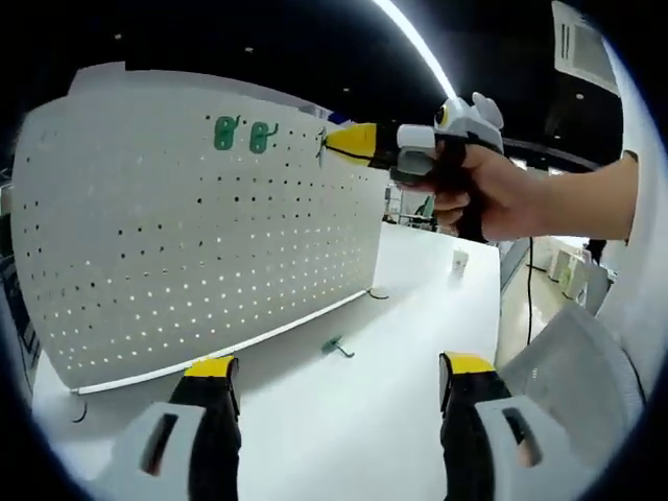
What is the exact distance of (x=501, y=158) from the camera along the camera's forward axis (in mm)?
146

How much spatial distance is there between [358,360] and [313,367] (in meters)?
0.073

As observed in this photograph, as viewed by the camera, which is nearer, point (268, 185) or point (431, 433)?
point (431, 433)

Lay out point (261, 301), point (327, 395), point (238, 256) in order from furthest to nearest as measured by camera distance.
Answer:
point (261, 301)
point (238, 256)
point (327, 395)

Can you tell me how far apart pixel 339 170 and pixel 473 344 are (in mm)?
432

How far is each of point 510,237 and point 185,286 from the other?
0.373 metres

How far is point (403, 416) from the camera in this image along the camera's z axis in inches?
8.42

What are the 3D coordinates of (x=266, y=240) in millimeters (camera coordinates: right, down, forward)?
(-103, -21, 309)

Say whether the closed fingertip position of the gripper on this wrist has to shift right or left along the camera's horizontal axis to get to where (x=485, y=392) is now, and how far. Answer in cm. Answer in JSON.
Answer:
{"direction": "right", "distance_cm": 6.3}

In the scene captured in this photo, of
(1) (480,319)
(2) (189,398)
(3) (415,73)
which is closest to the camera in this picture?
(2) (189,398)

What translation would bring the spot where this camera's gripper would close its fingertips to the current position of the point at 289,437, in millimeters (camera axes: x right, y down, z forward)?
(-50, 151, 53)

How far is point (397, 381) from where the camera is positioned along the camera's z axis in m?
0.278

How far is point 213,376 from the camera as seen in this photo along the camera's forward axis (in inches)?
3.02

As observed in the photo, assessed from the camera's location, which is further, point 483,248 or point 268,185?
point 483,248

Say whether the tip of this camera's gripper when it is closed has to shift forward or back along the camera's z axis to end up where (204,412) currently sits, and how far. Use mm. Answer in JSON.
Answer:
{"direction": "back", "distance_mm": 72}

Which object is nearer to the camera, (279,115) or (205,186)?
(205,186)

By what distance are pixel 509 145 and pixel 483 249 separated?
4613 mm

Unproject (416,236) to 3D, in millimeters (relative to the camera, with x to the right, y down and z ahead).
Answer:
(588, -140, 1560)

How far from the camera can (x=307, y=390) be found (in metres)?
0.253

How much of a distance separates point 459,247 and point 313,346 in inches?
51.04

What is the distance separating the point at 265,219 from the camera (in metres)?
0.298

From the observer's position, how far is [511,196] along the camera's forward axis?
0.498 ft

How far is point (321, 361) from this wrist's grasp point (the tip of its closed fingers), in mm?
221

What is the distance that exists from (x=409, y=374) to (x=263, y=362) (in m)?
0.224

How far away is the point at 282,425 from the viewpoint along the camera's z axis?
192mm

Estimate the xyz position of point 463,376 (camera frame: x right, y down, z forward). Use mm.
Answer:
(58, 55, 77)

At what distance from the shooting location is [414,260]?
0.921m
